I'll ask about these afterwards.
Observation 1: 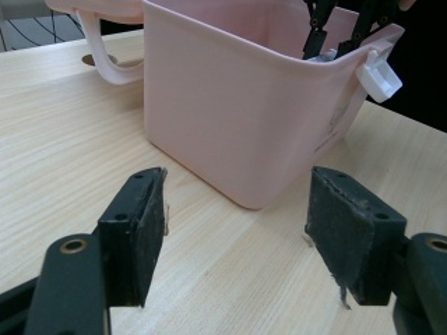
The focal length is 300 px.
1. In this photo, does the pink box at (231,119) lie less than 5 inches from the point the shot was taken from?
Nope.
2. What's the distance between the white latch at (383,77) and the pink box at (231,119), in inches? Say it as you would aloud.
Five inches.
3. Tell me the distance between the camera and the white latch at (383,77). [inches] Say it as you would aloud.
Nine inches.
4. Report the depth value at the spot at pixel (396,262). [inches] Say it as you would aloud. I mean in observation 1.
Three inches.
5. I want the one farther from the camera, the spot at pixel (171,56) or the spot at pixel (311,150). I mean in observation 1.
The spot at pixel (311,150).
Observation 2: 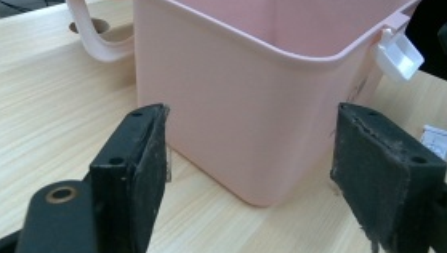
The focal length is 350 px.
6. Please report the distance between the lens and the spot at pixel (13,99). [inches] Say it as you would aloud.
Twelve inches.
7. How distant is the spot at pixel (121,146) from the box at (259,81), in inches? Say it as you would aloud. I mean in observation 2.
Five inches.
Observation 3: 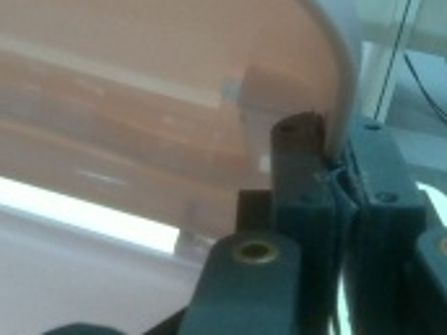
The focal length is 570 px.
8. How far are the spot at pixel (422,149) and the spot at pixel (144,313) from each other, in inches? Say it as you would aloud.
Sixty-two inches.
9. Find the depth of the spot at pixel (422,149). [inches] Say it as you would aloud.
Sixty-six inches.
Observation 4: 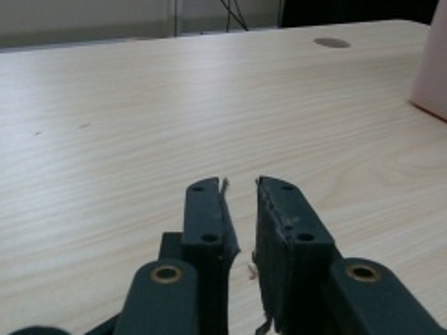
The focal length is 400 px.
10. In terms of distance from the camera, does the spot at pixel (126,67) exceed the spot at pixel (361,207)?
Yep.
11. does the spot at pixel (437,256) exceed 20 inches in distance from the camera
Nope.
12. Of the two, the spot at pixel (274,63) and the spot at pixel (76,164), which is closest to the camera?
The spot at pixel (76,164).
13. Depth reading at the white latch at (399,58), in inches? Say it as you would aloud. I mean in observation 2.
Nine inches.
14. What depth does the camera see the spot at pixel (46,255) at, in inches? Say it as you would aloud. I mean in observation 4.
Seven inches.
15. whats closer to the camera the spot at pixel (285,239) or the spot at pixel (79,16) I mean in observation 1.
The spot at pixel (285,239).
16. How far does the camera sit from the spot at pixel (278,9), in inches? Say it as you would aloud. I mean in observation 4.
Seventy-two inches.
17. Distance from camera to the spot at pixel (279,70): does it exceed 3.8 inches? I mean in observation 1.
Yep.
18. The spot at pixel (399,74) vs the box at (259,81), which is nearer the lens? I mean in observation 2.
The box at (259,81).
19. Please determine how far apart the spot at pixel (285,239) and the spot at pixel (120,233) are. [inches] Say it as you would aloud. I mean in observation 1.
Seven inches.
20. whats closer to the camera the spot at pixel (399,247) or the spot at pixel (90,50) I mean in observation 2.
The spot at pixel (399,247).
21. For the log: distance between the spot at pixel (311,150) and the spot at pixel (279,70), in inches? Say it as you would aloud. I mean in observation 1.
Four inches.
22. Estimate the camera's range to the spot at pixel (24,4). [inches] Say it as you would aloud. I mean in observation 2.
Sixty-nine inches.
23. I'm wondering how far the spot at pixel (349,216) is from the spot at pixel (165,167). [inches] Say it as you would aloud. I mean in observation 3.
Five inches.
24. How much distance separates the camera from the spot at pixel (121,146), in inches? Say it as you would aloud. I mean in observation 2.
Three inches.
